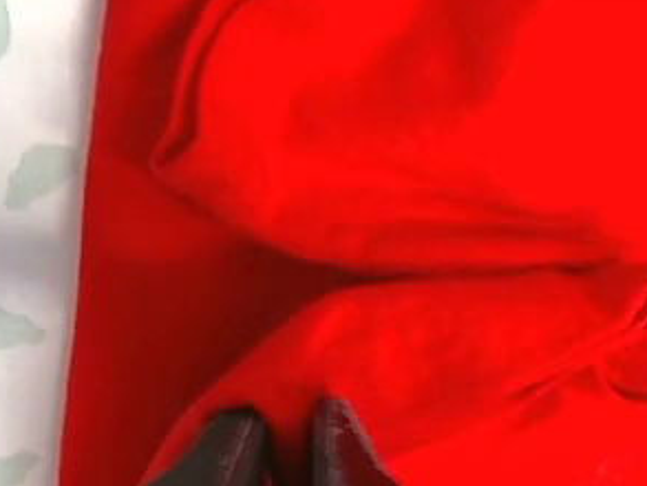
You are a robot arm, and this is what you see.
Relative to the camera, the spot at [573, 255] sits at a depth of 21.4 centimetres.
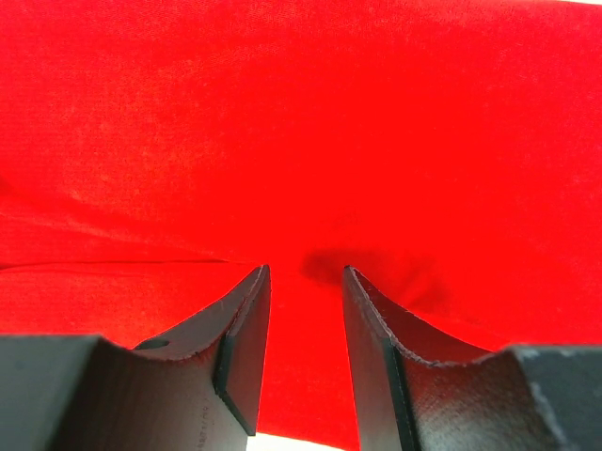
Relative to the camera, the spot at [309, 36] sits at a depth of 14.2 centimetres.
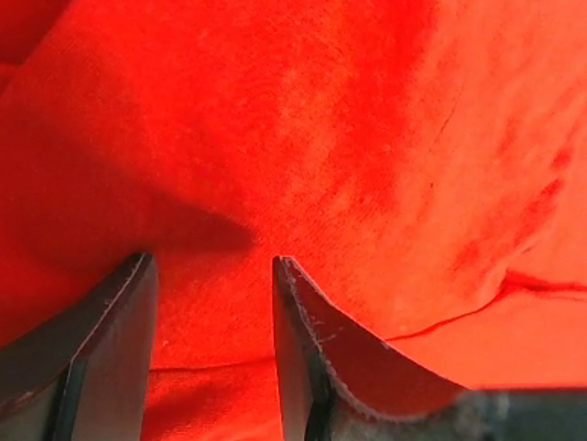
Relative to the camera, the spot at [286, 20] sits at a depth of 13.1 centimetres.
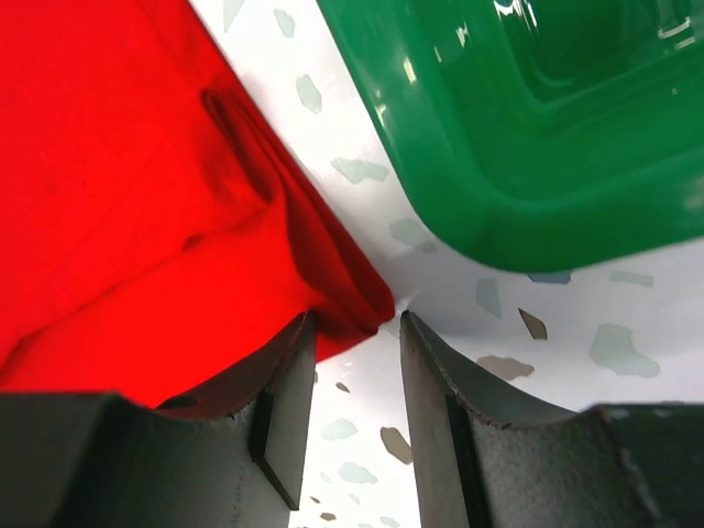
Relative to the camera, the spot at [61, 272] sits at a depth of 20.9 centimetres.
